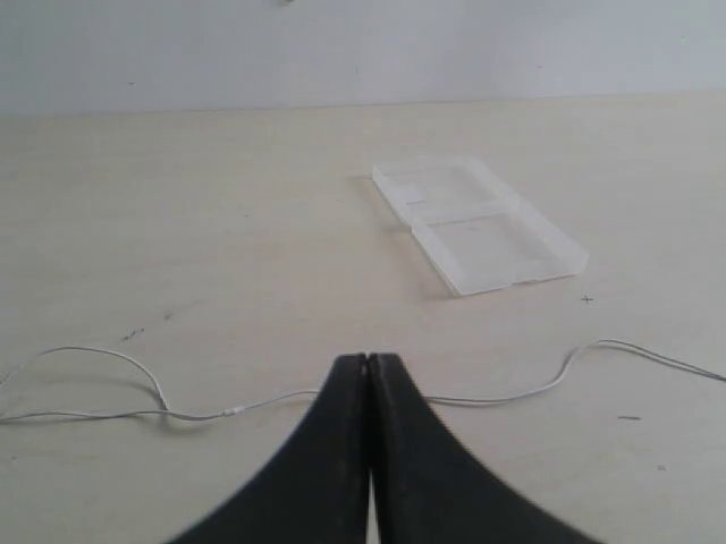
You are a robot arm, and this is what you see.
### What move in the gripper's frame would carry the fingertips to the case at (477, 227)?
99 mm right / 83 mm down / 361 mm forward

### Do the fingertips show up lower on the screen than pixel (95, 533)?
no

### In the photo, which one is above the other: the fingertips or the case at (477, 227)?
the case at (477, 227)

